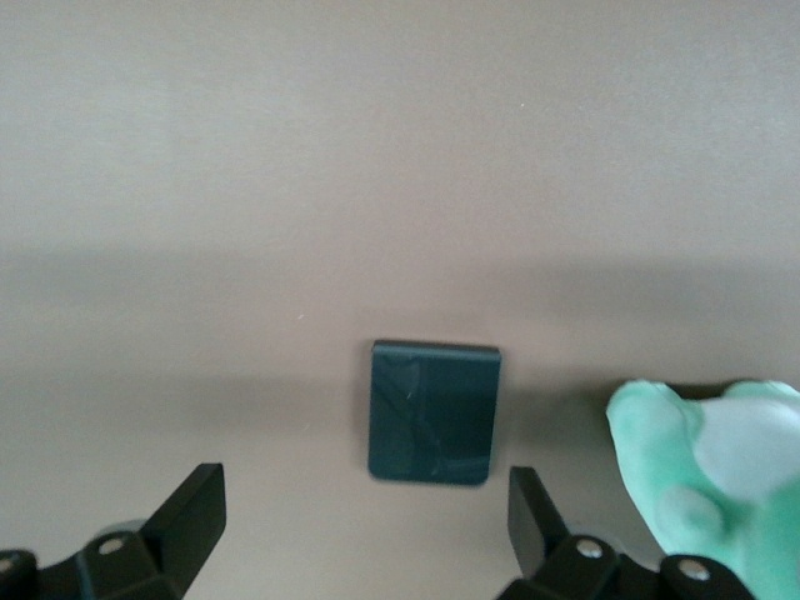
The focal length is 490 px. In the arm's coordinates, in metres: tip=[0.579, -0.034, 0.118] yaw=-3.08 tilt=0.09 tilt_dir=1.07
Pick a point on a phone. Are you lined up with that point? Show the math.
Phone: at (434, 410)
Going straight down, the gripper lands at: (391, 370)
Gap right in the picture ≈ 0.024 m
Gap up in the picture ≈ -0.024 m
Picture right, in the arm's axes = (cos(yaw), sin(yaw)) = (cos(-3.08), sin(-3.08)) = (-0.998, -0.062)
Picture up, in the arm's axes = (-sin(yaw), cos(yaw)) = (0.062, -0.998)
Move = gap right * picture right + gap up * picture up = 0.024 * (-0.998, -0.062) + (-0.024) * (0.062, -0.998) = (-0.025, 0.022) m
New position = tip + move = (0.579, -0.034) + (-0.025, 0.022) = (0.554, -0.012) m
Distance to move = sqrt((-0.025)^2 + 0.022^2) = 0.033 m
Lined up (within 0.02 m)? 0.033 >= 0.02, so no
